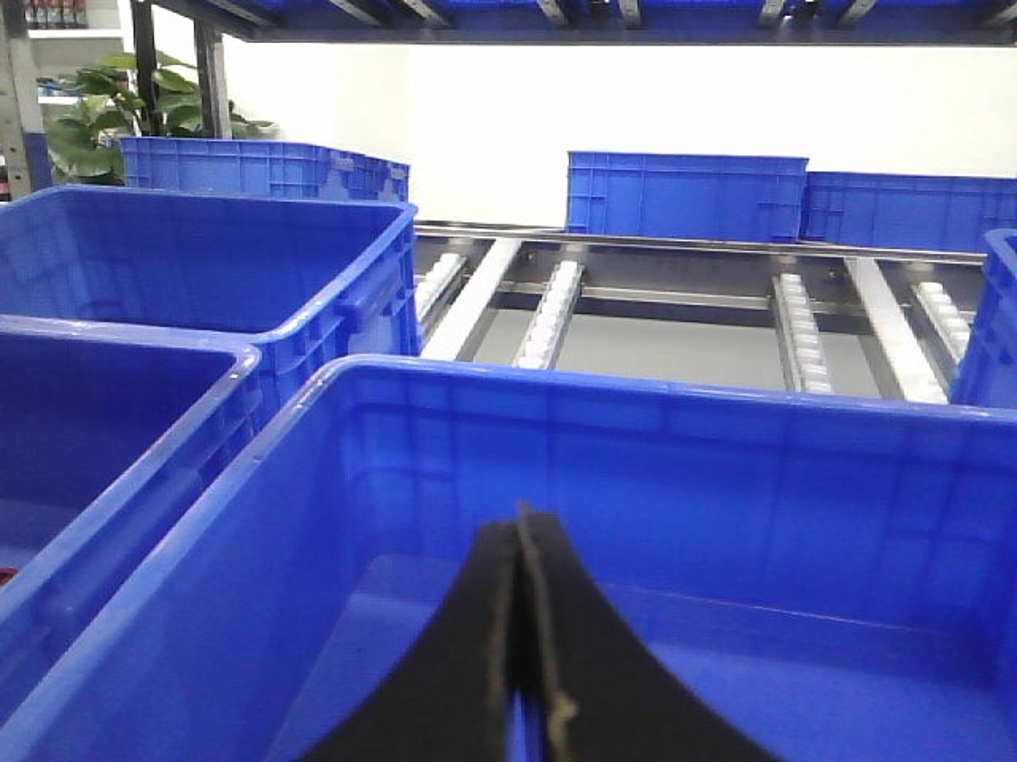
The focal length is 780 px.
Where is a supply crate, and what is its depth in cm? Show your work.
Pixel: (623, 194)
Endpoints: (570, 193), (801, 200)
Size in pixels = √((801 − 570)² + (200 − 193)²) = 231 px
True size ≈ 41.5 cm
Depth = focal length × true size / size in pixels = 780 × 41.5 / 231 = 140.1 cm
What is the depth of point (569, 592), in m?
0.090
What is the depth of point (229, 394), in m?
0.466
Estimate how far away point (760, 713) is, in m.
0.451
